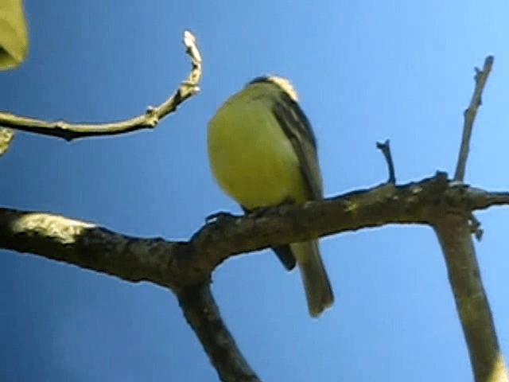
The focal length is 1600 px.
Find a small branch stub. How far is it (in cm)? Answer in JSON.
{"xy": [388, 160], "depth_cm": 100.2}
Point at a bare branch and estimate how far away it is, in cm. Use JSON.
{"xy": [472, 116], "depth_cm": 98.6}
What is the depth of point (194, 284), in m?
1.049
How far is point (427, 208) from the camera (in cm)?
94.7
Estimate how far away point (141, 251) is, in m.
1.051
